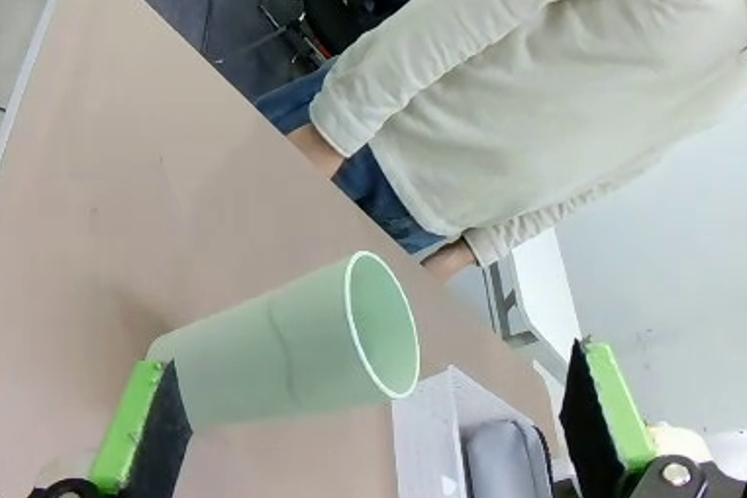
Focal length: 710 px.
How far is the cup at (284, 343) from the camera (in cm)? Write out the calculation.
True size ≈ 7.6 cm
Edges: (264, 295), (315, 414)
Size in the image = sqrt((315 - 264)^2 + (414 - 295)^2) = 129 px
Distance = focal length * true size / size in the image = 710 * 7.6 / 129 = 41.8 cm
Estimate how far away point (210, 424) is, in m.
0.434
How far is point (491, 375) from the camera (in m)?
1.036
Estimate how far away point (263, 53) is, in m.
2.764
